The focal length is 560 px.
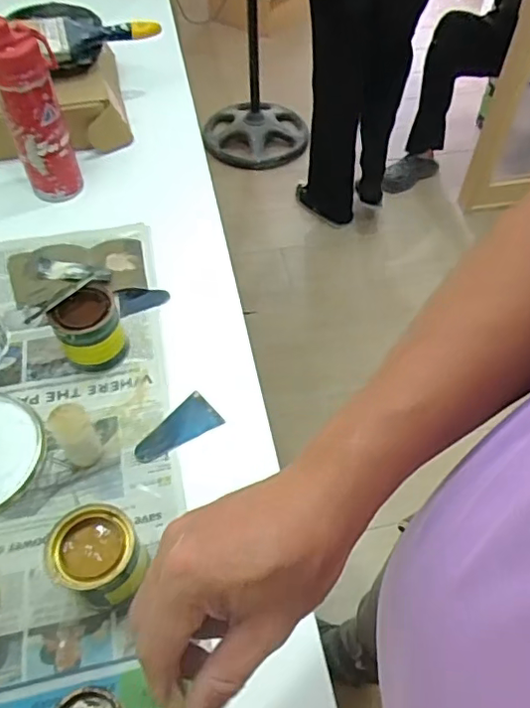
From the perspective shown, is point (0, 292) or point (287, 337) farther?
point (287, 337)

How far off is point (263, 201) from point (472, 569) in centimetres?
180.9

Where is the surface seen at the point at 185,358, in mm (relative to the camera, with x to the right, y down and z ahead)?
(-93, 7, 669)

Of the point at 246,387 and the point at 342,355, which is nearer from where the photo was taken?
the point at 246,387

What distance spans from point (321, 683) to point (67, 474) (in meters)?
0.318

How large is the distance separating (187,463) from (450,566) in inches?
14.55

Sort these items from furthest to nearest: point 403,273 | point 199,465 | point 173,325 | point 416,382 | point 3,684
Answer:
point 403,273
point 173,325
point 199,465
point 3,684
point 416,382

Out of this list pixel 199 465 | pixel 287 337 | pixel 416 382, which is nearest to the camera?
pixel 416 382

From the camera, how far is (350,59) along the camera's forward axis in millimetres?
1566

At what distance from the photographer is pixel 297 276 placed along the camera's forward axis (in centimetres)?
175.5

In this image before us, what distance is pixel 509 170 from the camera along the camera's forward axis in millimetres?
1926

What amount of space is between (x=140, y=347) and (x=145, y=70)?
57.4 centimetres

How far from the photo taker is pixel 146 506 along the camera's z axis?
0.554 metres

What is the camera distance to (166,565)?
0.272 meters

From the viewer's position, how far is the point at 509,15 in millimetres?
1840

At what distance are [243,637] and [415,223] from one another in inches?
70.04

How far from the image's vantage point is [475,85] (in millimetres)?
2039

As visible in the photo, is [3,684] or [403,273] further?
[403,273]

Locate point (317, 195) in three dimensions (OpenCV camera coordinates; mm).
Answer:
(182, -546, 1985)

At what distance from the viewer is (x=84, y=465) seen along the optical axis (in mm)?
585

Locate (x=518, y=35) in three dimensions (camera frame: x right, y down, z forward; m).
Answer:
(0.724, -0.905, 1.630)

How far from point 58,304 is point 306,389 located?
99.0cm

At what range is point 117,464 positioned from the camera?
1.918ft
